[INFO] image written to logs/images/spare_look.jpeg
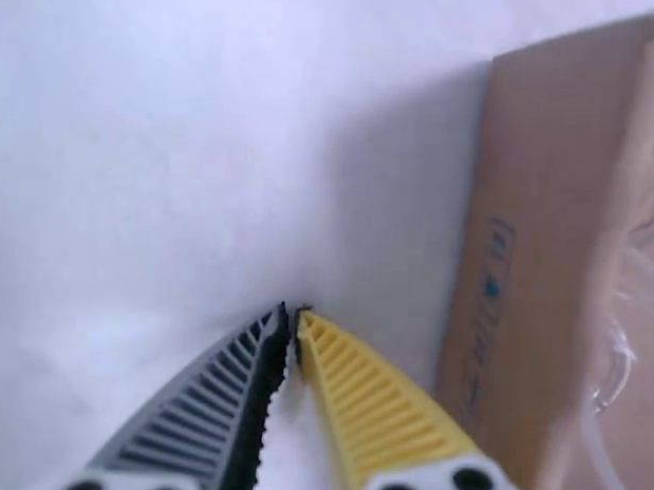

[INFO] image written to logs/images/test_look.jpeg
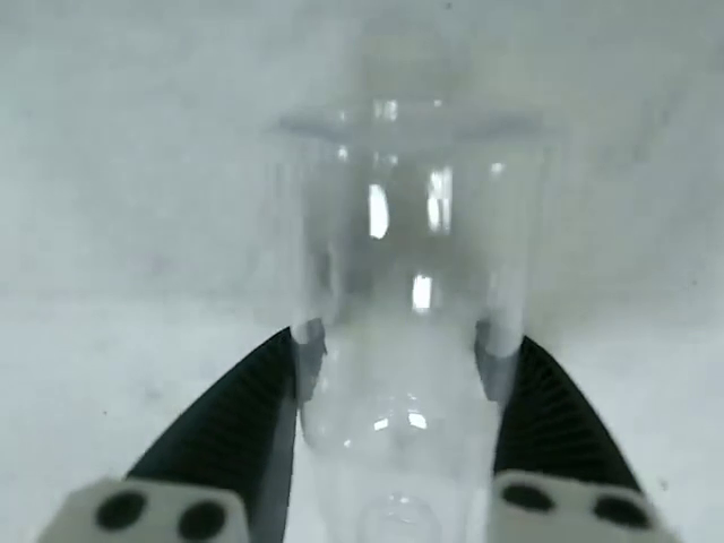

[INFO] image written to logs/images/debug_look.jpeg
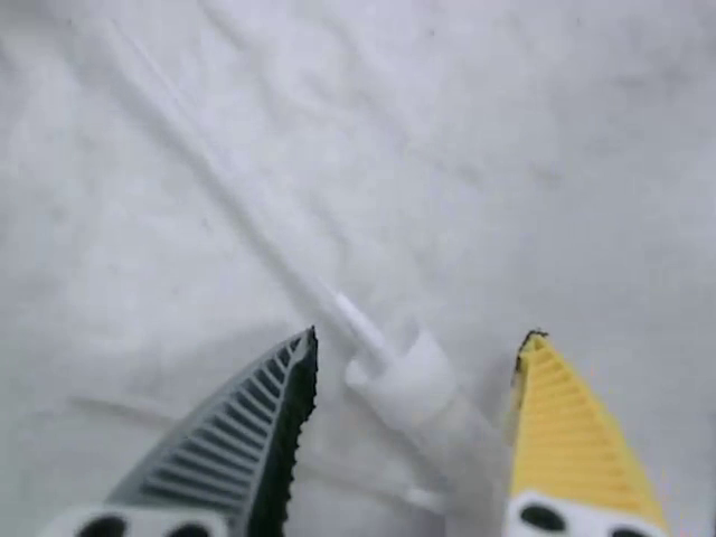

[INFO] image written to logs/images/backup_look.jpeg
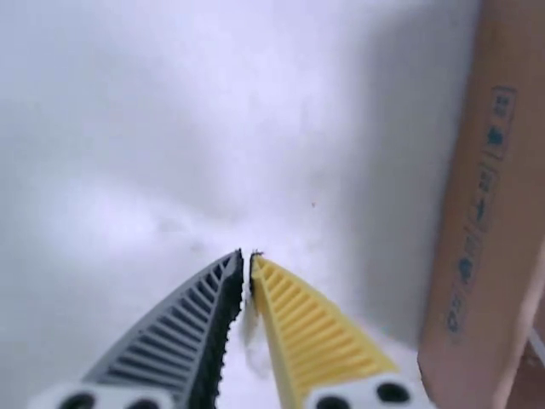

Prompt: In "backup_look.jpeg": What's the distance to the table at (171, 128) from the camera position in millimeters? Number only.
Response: 141

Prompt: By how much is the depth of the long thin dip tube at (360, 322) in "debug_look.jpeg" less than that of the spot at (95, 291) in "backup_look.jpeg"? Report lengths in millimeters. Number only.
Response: 32

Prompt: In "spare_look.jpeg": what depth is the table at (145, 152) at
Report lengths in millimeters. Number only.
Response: 129

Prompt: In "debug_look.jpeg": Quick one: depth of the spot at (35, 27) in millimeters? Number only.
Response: 132

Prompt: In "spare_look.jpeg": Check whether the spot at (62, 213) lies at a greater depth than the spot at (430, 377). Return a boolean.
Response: false

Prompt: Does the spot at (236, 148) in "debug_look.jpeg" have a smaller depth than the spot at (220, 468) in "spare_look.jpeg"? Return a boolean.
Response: false

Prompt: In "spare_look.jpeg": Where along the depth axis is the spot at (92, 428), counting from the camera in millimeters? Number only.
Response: 153

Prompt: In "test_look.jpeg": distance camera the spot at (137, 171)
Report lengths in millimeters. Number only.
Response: 134

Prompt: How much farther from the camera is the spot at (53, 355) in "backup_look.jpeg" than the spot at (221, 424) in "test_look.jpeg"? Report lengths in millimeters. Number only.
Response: 85

